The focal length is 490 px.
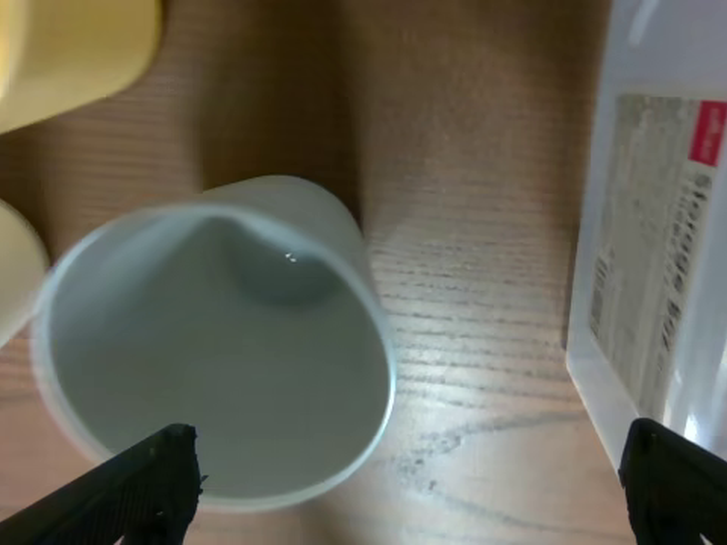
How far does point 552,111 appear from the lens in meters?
0.17

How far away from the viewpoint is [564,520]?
9.29 inches

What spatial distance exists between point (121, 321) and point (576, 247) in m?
0.15

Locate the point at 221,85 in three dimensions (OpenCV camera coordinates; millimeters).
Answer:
(-46, -62, 166)

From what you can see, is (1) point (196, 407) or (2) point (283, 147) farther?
(2) point (283, 147)

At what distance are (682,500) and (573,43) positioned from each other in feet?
0.46

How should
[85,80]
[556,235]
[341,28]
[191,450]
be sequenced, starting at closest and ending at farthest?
1. [191,450]
2. [85,80]
3. [341,28]
4. [556,235]

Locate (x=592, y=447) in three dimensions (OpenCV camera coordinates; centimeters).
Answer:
(10.6, 8.1, 21.8)

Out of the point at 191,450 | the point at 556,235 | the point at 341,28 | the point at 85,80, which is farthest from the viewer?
the point at 556,235

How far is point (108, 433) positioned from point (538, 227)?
149 millimetres

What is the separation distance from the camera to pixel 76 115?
17.1cm

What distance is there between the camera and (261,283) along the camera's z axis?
0.618 ft

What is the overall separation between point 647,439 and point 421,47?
0.13 m

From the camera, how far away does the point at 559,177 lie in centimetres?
17.3

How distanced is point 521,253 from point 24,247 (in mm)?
180

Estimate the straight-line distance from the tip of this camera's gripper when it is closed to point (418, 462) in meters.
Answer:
0.14

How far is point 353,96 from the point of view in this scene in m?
0.17

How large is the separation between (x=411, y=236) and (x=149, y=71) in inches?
4.08

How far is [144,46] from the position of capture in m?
0.15

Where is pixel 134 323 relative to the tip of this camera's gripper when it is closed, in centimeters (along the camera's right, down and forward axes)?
(-6.7, -2.0, 4.1)

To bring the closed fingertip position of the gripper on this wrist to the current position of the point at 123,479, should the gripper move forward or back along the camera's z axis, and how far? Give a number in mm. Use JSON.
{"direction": "back", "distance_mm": 21}

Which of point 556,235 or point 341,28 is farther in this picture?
point 556,235

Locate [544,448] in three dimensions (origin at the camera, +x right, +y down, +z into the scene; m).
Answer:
(0.083, 0.081, 0.219)

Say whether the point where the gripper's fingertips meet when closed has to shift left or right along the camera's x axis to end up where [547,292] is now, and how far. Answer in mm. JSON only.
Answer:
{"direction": "right", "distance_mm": 66}

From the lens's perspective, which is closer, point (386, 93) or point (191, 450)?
point (191, 450)

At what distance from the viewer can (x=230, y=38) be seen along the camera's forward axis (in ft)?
0.53

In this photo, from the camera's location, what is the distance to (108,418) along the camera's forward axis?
0.385ft
